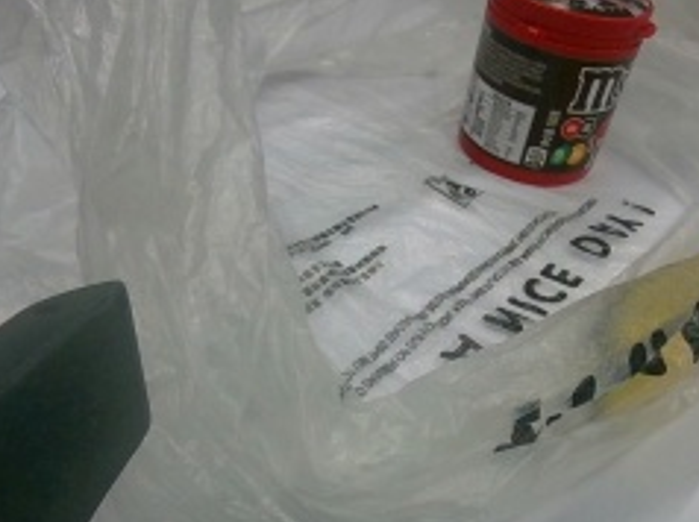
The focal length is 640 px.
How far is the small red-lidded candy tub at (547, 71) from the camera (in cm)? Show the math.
Actual size ≈ 5.9 cm
Edge pixels: (477, 59), (620, 91)
Size in pixels = √((620 - 477)² + (91 - 59)²) = 147 px
Distance = focal length · actual size / size in pixels = 640 · 5.9 / 147 = 25.7 cm
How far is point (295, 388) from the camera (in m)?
0.141
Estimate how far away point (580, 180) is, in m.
0.287
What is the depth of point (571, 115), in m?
0.257
